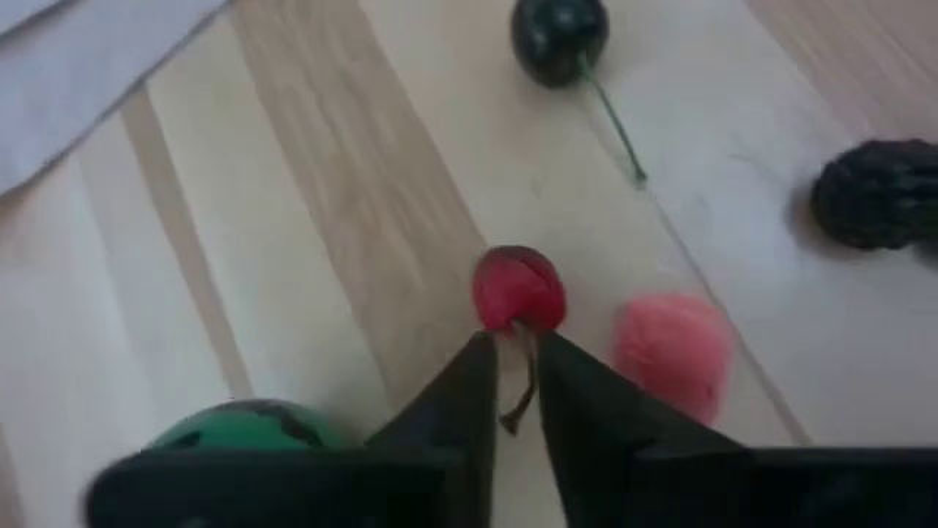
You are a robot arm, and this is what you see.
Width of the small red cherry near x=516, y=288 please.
Looks like 2.3 cm.
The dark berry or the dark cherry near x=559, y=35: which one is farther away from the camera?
The dark cherry, by depth.
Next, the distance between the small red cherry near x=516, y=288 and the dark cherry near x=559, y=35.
They're about 6.1 cm apart.
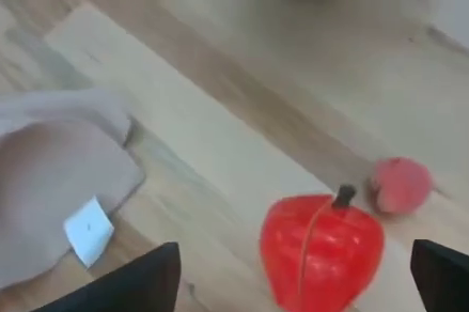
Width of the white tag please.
Looks like 2.6 cm.
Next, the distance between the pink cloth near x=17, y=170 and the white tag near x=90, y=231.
They're about 6.4 cm apart.
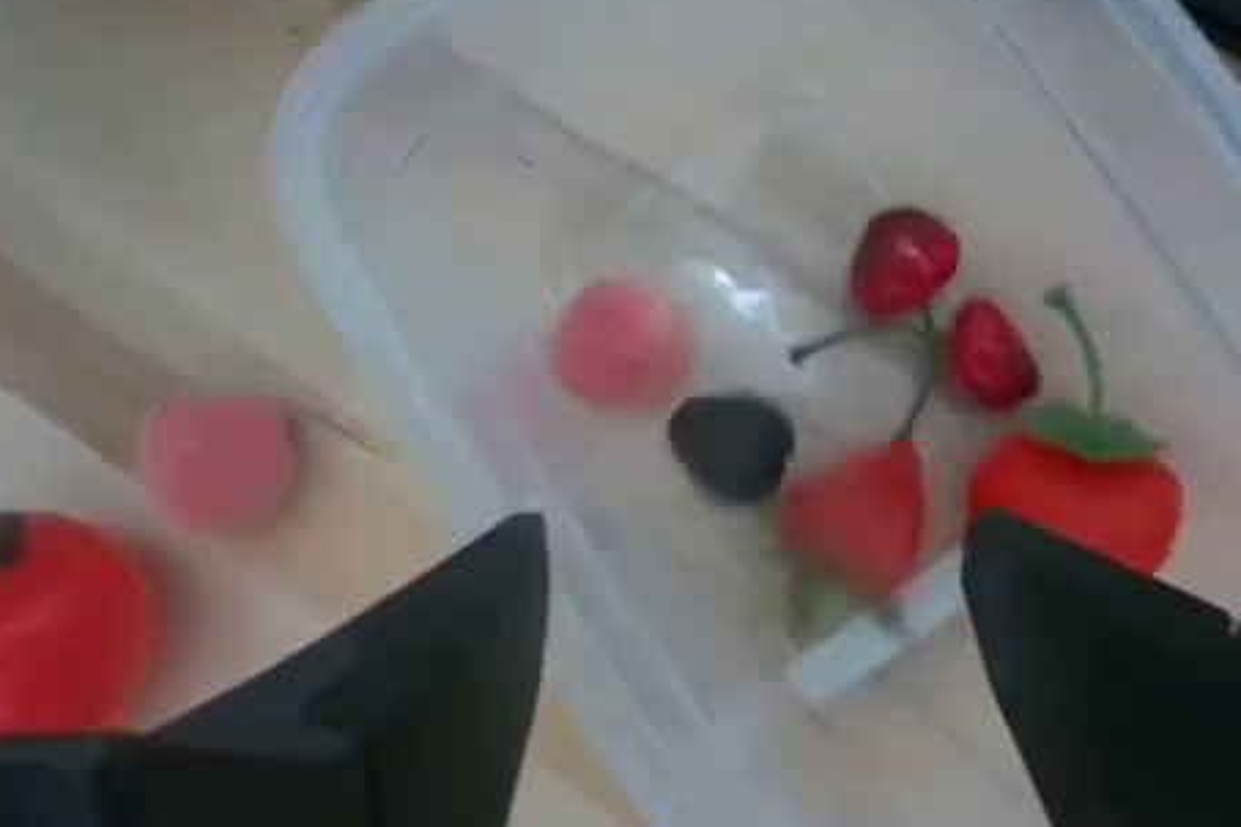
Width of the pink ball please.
Looks like 3.3 cm.
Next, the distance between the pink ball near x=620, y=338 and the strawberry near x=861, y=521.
They're about 6.9 cm apart.
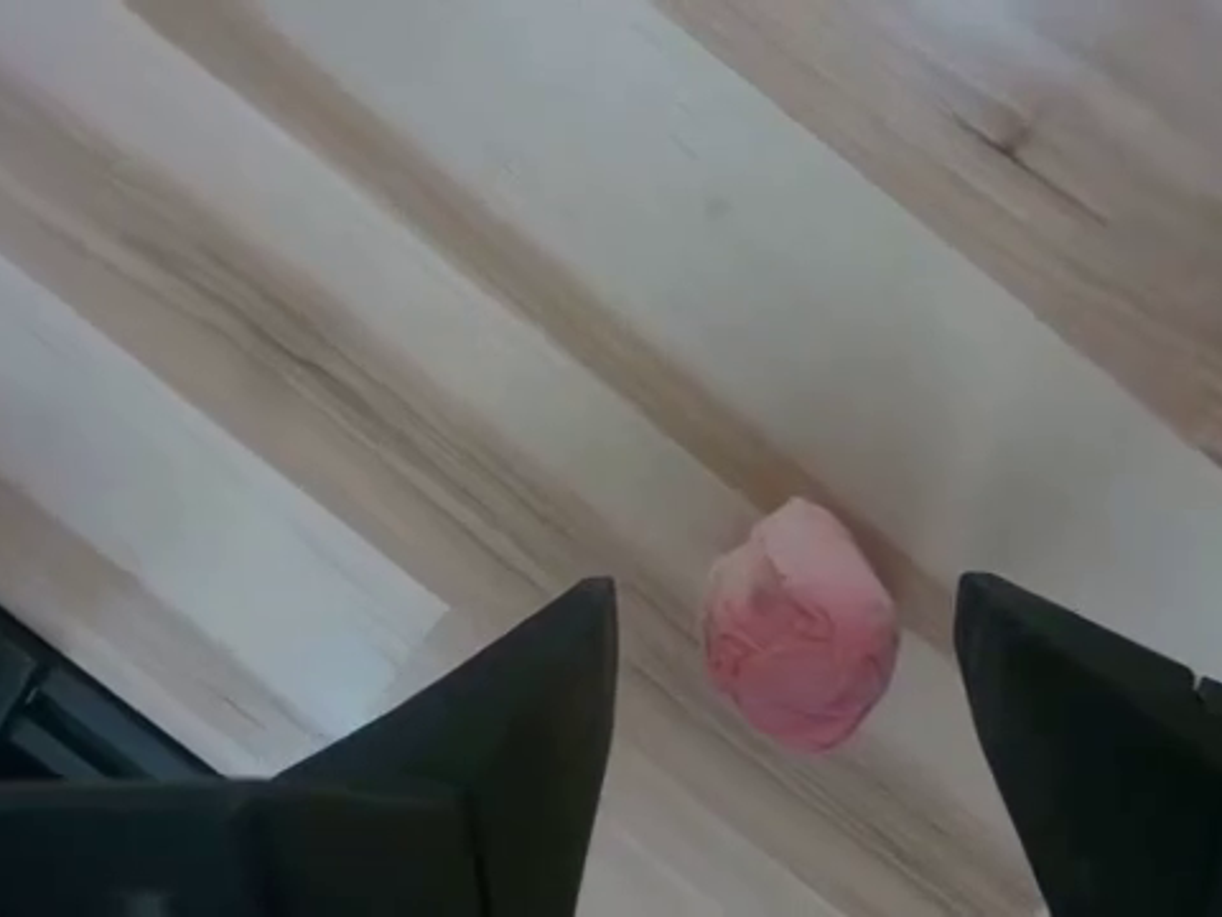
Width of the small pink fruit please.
Looks like 2.8 cm.
